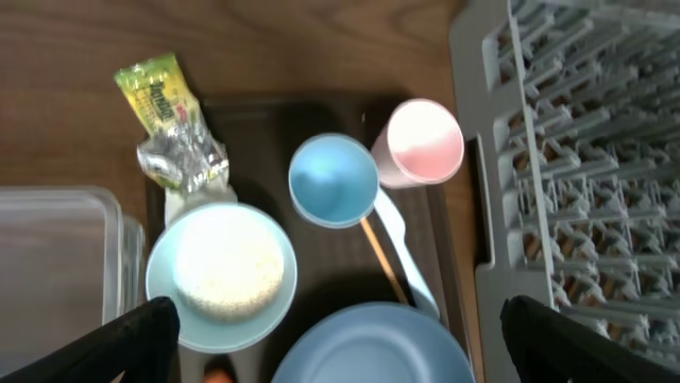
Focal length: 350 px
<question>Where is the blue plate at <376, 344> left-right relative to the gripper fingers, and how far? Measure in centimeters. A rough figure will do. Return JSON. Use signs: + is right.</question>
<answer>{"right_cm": 4}</answer>
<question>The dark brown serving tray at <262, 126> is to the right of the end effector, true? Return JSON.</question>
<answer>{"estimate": false}</answer>
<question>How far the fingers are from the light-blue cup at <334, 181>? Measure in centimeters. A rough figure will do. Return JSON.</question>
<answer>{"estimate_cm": 26}</answer>
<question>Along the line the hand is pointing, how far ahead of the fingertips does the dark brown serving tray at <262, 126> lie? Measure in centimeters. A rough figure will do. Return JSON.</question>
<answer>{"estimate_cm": 28}</answer>
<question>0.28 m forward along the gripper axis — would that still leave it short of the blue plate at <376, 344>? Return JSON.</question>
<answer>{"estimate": false}</answer>
